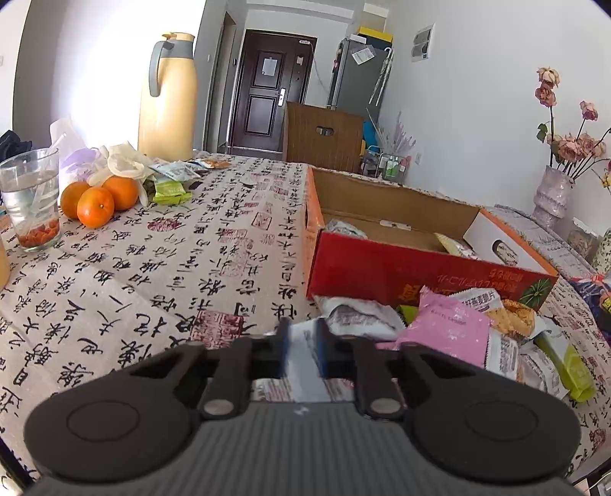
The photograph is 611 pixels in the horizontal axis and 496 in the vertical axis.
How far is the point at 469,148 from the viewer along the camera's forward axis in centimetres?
134.3

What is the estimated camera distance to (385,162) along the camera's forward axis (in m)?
2.07

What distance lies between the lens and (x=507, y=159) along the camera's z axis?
3.396ft

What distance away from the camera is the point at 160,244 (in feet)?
0.95

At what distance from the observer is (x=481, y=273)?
0.798 feet

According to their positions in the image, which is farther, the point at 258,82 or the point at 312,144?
the point at 258,82

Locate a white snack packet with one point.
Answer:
[302,363]

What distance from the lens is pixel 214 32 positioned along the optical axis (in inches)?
92.06

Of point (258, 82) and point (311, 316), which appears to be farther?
point (258, 82)

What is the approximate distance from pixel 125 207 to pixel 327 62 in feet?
15.60

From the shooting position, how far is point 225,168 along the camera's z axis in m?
0.60

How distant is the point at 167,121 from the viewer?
0.52 m

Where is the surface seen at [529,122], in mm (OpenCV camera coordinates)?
(1003, -585, 859)

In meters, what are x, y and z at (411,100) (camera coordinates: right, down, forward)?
(0.930, -1.322, 2.072)

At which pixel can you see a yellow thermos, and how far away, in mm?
(168, 95), 491 mm

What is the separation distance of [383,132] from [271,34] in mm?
2842

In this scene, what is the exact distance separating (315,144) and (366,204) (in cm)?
87.4

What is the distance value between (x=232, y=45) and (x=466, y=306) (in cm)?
439.8

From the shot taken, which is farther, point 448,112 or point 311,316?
point 448,112
